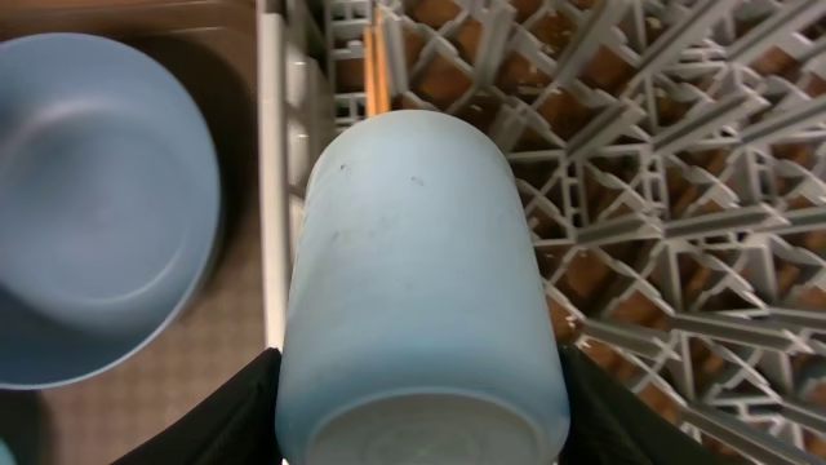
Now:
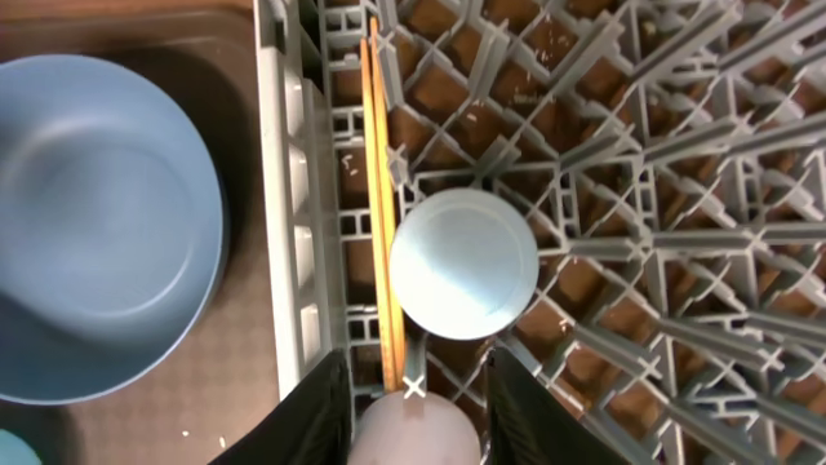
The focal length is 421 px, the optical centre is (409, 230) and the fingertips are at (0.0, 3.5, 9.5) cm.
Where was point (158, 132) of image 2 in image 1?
[160, 116]
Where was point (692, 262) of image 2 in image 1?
[706, 254]
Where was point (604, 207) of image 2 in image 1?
[612, 195]
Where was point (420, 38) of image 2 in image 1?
[424, 26]
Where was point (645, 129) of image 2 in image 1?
[653, 120]
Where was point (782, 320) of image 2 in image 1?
[806, 313]
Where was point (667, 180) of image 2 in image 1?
[678, 171]
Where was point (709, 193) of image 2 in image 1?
[720, 181]
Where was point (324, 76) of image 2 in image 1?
[328, 62]
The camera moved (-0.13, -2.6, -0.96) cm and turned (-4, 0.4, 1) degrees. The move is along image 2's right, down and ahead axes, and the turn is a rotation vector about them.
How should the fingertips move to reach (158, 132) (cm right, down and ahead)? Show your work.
Match in image 1: (160, 116)
Lens distortion: small
Without the rotation = (160, 116) rotated by (4, -0.4, -1) degrees = (148, 88)
Shift in y = 88 - 132 = -44 px
Pixels from centre = 88 - 230 = -142 px
Depth = (focal length · move down - pixels from centre · move ahead) / shift = (421 · (-2.6) - (-142) · (-0.96)) / (-44) = (-1094.6 - 136.32) / (-44) = -1230.92 / (-44) = 28.0 cm
Right of the camera ≈ -16.9 cm
Down from the camera ≈ -6.6 cm
Offset = (right, down, depth) - fingertips = (-16.9, -6.6, 28.0) - (0.0, 3.5, 9.5) = (-16.9, -10.1, 18.5) cm
Between the fingers? no
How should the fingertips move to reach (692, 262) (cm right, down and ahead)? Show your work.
Match in image 1: (706, 254)
Lens distortion: small
Without the rotation = (706, 254) rotated by (4, -0.4, -1) degrees = (701, 219)
Shift in y = 219 - 262 = -43 px
Pixels from centre = 219 - 230 = -11 px
Depth = (focal length · move down - pixels from centre · move ahead) / shift = (421 · (-2.6) - (-11) · (-0.96)) / (-43) = (-1094.6 - 10.56) / (-43) = -1105.16 / (-43) = 25.7 cm
Right of the camera ≈ 17.6 cm
Down from the camera ≈ 2.0 cm
Offset = (right, down, depth) - fingertips = (17.6, 2.0, 25.7) - (0.0, 3.5, 9.5) = (17.6, -1.5, 16.2) cm
Between the fingers? no
